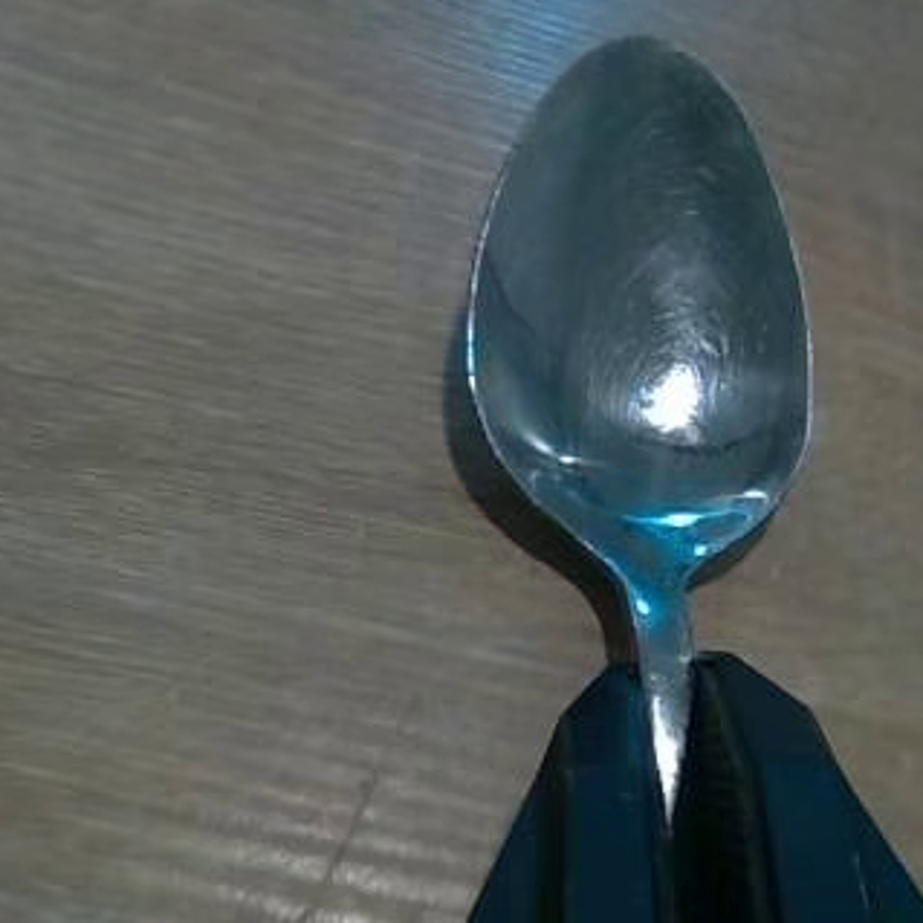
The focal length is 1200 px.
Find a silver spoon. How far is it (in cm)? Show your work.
Location: (646, 348)
Edges: (488, 438), (810, 353)
Size in pixels = √((810 - 488)² + (438 - 353)²) = 333 px
Real size ≈ 3.4 cm
Distance = focal length · real size / size in pixels = 1200 · 3.4 / 333 = 12.3 cm
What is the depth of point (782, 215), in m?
0.13
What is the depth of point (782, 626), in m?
0.13
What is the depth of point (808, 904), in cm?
7.4
